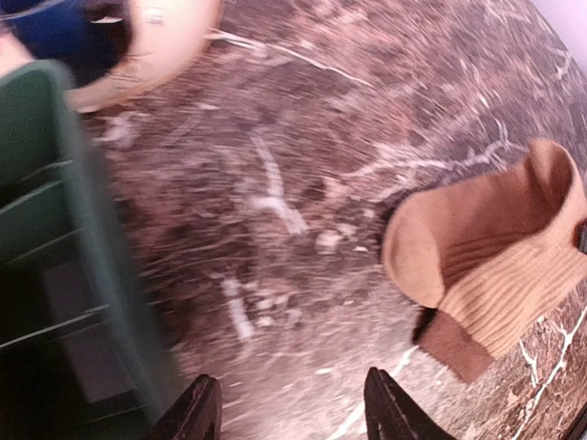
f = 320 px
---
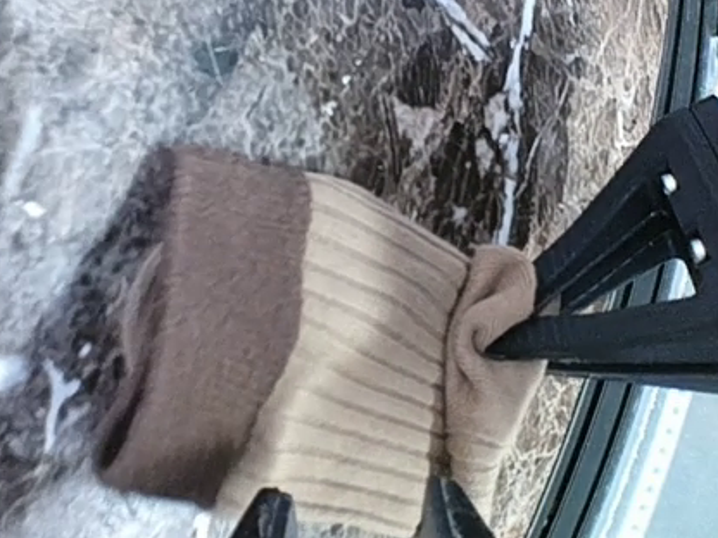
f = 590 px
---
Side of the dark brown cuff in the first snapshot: right.
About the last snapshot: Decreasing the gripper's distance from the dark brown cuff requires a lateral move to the left.
